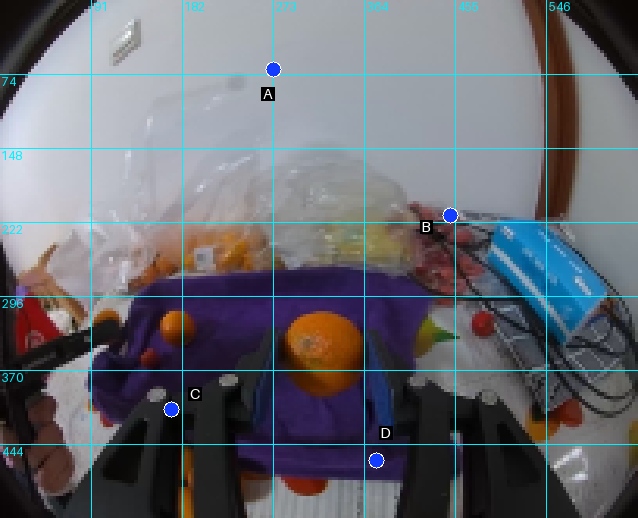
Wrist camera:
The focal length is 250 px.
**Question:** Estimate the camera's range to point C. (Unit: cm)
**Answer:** 6.1 cm

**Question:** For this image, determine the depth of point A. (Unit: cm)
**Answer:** 28.0 cm

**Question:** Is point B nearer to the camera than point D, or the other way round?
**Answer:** point D

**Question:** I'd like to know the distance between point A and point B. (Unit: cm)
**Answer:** 35.7 cm

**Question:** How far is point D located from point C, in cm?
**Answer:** 11.7 cm

